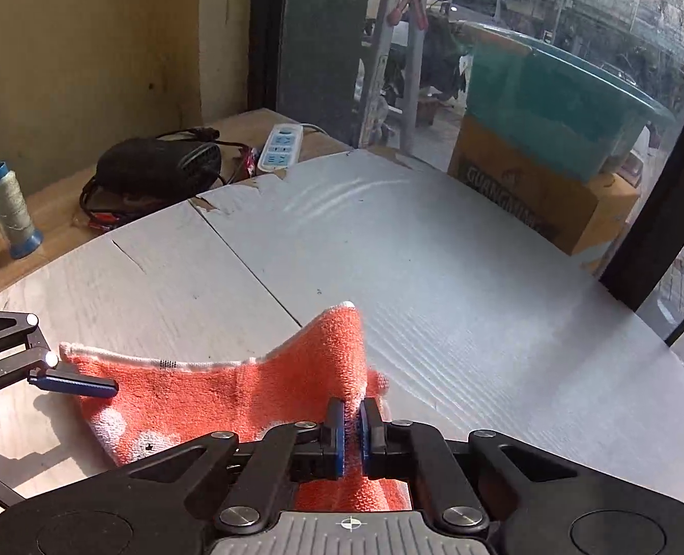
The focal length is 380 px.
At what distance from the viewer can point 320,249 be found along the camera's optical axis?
0.377m

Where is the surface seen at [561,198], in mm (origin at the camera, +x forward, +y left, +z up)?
(508, -334, 129)

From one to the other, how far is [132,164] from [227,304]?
1.005 feet

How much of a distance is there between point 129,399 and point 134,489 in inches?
7.83

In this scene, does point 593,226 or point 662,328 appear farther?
point 593,226

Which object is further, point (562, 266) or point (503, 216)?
point (503, 216)

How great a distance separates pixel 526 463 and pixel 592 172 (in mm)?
530

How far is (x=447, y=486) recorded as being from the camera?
63 mm

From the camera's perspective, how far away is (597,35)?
1.016 feet

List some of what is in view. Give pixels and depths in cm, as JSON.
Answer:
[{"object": "power strip", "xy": [281, 146], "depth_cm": 56.4}, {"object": "grey tabletop", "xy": [479, 278], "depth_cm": 37.2}]

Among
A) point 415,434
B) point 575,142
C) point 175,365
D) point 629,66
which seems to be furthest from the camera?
point 575,142

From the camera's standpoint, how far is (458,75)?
1.743 ft

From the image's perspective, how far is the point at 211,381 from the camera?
24.4 cm

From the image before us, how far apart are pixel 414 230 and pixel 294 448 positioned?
35.6 cm

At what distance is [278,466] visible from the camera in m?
0.073

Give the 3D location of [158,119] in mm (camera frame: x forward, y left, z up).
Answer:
(747, 419, 372)

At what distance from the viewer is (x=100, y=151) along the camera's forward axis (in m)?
0.687

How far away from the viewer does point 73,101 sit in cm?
57.2
